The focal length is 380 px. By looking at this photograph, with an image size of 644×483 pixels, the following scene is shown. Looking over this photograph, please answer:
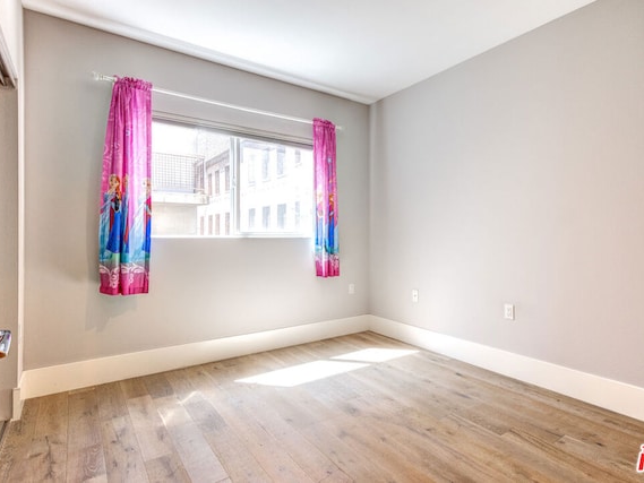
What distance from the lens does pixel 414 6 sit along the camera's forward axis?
2418mm

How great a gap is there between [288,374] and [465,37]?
2.80 metres

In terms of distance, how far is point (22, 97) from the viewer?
2349 mm

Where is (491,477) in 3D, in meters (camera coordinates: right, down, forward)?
(0.75, 1.05, 1.68)

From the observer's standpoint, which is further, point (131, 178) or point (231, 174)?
point (231, 174)

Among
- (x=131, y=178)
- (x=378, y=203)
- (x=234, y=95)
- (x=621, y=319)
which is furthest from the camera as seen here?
(x=378, y=203)

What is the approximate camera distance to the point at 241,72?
3.29 metres

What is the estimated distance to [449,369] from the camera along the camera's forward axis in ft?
9.70

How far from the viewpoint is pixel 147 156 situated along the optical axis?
9.13ft

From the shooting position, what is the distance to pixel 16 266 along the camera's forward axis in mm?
2183

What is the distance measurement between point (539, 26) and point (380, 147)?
5.57 ft

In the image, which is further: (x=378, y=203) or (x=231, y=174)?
(x=378, y=203)

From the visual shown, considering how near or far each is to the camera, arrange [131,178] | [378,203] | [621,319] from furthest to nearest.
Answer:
[378,203] → [131,178] → [621,319]

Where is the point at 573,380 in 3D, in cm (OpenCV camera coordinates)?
(162, 90, 243)

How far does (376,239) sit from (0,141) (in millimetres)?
3064

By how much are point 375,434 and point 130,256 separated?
1.96m

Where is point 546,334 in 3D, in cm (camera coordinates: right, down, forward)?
(154, 64, 260)

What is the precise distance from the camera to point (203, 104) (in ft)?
10.2

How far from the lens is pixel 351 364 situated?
3.08 metres

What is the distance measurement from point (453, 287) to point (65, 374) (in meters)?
2.95

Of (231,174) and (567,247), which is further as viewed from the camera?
(231,174)

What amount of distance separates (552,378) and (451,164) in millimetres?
1775

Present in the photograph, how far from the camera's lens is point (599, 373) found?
2.33m
